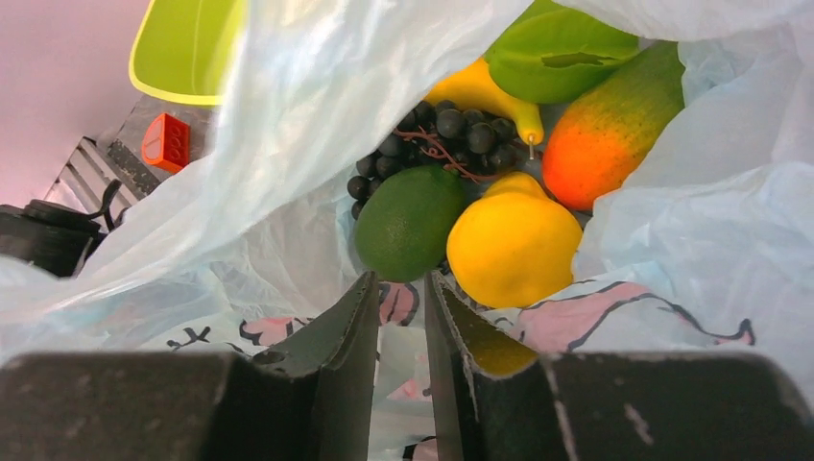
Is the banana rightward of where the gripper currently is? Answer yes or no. Yes.
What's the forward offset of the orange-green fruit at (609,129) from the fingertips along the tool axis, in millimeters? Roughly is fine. 101 mm.
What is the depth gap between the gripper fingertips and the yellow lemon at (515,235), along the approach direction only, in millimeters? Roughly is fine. 57 mm.
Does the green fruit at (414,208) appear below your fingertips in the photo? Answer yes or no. No.
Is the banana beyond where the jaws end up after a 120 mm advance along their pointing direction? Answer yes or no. Yes.
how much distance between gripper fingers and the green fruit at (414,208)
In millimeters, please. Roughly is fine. 108 mm.
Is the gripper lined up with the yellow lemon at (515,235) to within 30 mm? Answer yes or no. No.
